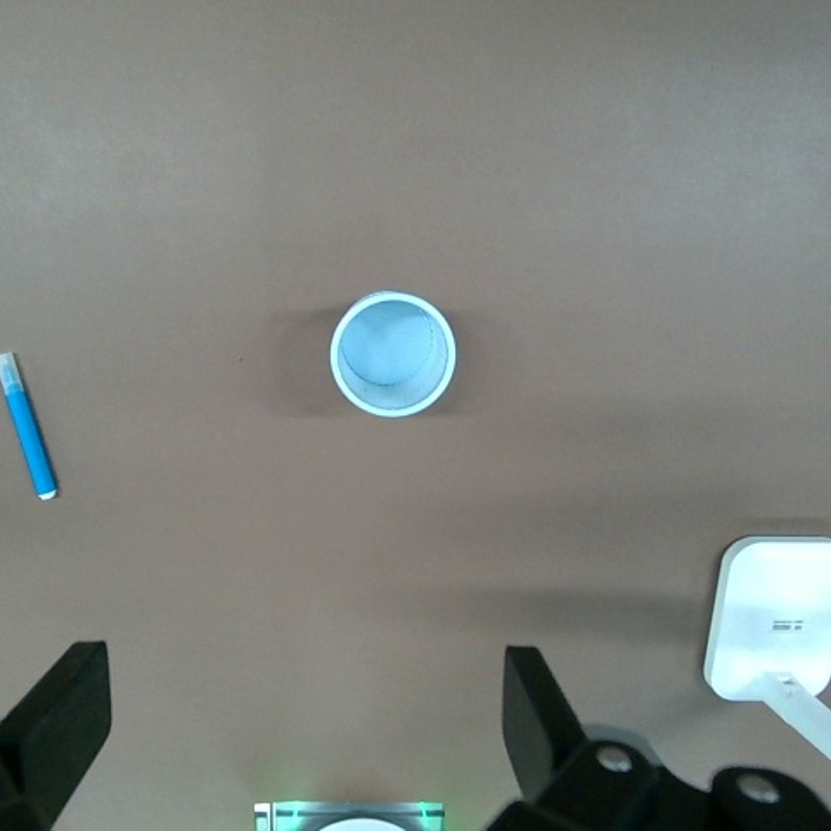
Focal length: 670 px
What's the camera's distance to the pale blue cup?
It's 22.0 inches away.
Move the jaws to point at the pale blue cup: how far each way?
Shift 1.8 inches to the right and 2.6 inches up.
